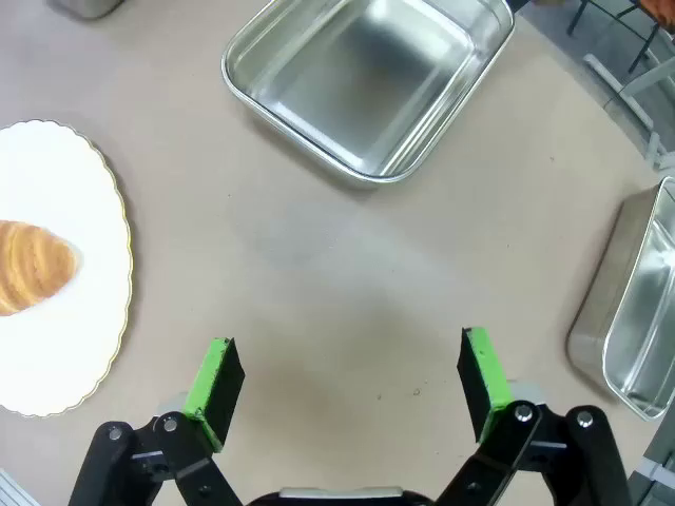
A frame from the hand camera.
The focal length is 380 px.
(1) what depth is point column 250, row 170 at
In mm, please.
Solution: 210 mm
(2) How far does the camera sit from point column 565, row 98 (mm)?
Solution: 224 mm
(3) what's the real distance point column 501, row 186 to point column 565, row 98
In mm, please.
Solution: 97 mm
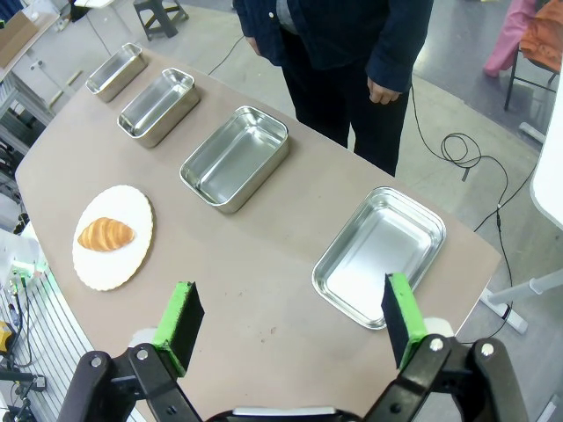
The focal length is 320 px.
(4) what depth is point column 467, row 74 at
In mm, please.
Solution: 1608 mm
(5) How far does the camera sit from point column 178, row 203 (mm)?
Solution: 579 mm
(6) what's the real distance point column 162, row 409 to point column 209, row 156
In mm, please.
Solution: 530 mm
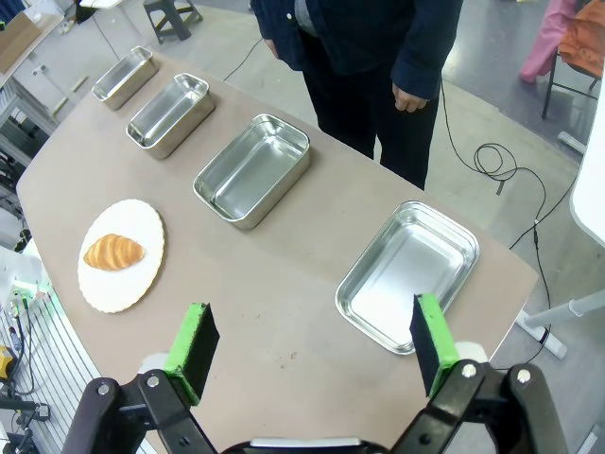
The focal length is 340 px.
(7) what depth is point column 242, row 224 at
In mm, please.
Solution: 519 mm
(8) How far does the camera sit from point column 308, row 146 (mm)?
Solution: 521 mm
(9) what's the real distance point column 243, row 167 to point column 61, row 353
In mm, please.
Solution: 616 mm
